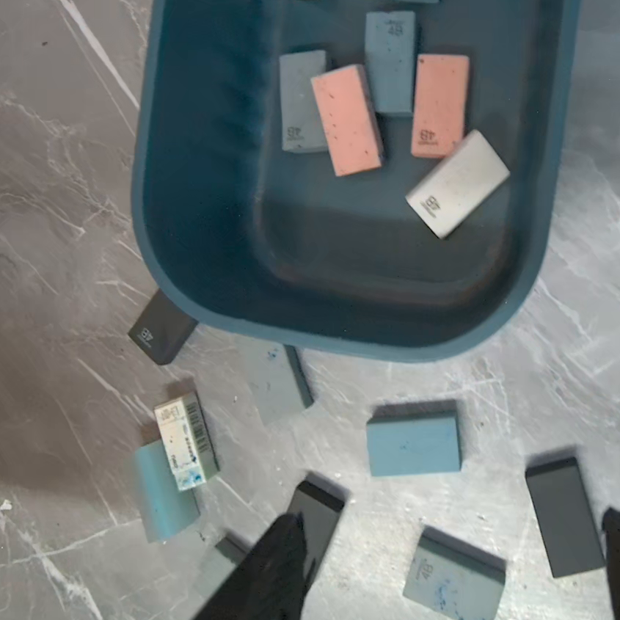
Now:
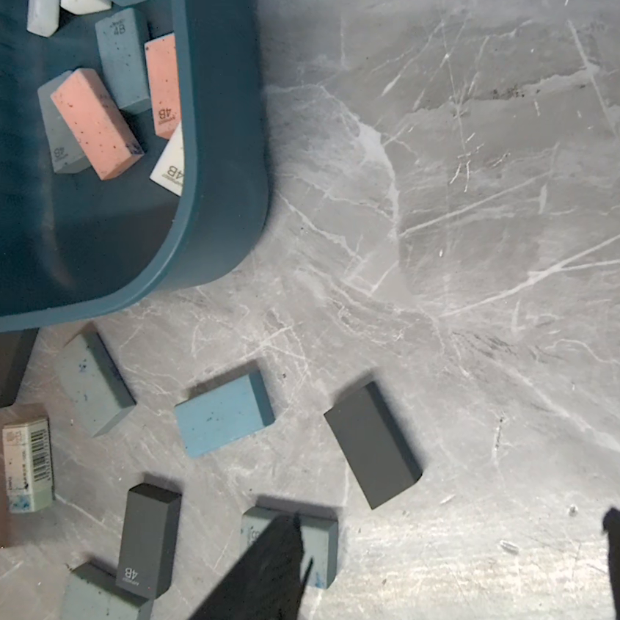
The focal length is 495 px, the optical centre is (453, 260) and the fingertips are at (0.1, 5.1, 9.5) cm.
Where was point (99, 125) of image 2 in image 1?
[358, 125]
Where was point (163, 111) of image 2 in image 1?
[425, 132]
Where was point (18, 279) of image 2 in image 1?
[230, 251]
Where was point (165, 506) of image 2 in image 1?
[334, 514]
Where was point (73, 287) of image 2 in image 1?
[280, 273]
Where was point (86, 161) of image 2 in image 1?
[326, 153]
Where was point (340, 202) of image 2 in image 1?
[582, 279]
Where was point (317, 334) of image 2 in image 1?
[526, 395]
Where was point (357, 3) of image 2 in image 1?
out of view
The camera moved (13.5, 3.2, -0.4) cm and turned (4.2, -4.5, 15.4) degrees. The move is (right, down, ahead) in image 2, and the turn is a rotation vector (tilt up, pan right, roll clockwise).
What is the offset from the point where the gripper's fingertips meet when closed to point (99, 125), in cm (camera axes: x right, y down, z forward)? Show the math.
Same point in image 1: (358, 125)
Lens distortion: small
Corrected for the turn = (358, 125) rotated by (-4.2, 4.5, -15.4) degrees = (372, 188)
Disparity in x = 372 − 99 = 273 px
Pixels from centre = 372 − 453 = -81 px
Depth = (focal length × move right − pixels from centre × move ahead) / disparity = (495 × 13.5 − (-81) × (-0.4)) / 273 = (6682.5 − 32.4) / 273 = 6650.1 / 273 = 24.4 cm
Right of the camera ≈ -17.5 cm
Down from the camera ≈ -6.2 cm
From the fingertips = (right, down, depth) − fingertips = (-17.5, -6.2, 24.4) − (0.1, 5.1, 9.5) = (-17.6, -11.3, 14.9) cm
Between the fingers? no
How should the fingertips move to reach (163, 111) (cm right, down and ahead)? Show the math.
Same point in image 1: (425, 132)
Lens distortion: small
Corrected for the turn = (425, 132) rotated by (-4.2, 4.5, -15.4) degrees = (436, 177)
Disparity in x = 436 − 163 = 273 px
Pixels from centre = 436 − 453 = -17 px
Depth = (focal length × move right − pixels from centre × move ahead) / disparity = (495 × 13.5 − (-17) × (-0.4)) / 273 = (6682.5 − 6.8) / 273 = 6675.7 / 273 = 24.5 cm
Right of the camera ≈ -14.4 cm
Down from the camera ≈ -6.8 cm
From the fingertips = (right, down, depth) − fingertips = (-14.4, -6.8, 24.5) − (0.1, 5.1, 9.5) = (-14.5, -11.9, 15.0) cm
Between the fingers? no
